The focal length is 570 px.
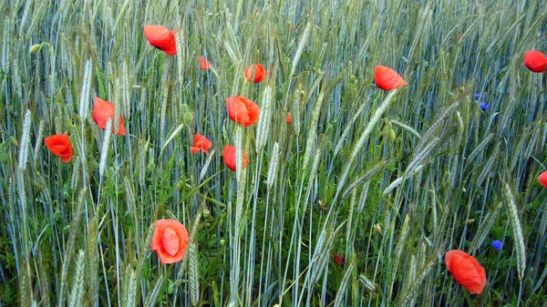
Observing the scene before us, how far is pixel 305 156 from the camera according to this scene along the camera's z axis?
0.81 m

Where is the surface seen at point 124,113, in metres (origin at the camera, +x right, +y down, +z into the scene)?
(-0.24, -0.06, 0.91)

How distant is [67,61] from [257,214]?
53 cm

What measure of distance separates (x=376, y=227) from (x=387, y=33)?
87cm

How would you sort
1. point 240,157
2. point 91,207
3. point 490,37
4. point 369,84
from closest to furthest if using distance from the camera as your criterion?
point 240,157
point 91,207
point 369,84
point 490,37

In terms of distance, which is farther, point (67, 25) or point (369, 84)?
point (67, 25)

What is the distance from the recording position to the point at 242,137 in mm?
745

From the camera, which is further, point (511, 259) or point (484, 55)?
point (484, 55)

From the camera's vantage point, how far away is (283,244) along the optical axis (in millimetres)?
1222

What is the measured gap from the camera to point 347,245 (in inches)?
35.5

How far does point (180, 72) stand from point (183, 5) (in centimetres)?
104

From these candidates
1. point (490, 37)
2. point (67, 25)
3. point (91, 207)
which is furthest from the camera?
point (490, 37)

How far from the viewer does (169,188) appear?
3.64 ft

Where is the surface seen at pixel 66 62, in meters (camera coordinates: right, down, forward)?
(-0.46, -0.20, 1.26)

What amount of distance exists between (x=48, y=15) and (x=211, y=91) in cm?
90

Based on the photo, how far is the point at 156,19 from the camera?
1.38 meters

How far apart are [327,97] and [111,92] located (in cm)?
44

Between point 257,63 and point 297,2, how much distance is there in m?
1.02

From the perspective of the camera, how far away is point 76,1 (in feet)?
6.62

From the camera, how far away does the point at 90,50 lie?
91cm

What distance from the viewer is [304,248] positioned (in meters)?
1.27

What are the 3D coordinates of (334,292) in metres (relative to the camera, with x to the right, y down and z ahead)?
(0.13, 0.29, 1.20)

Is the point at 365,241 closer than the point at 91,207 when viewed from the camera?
No
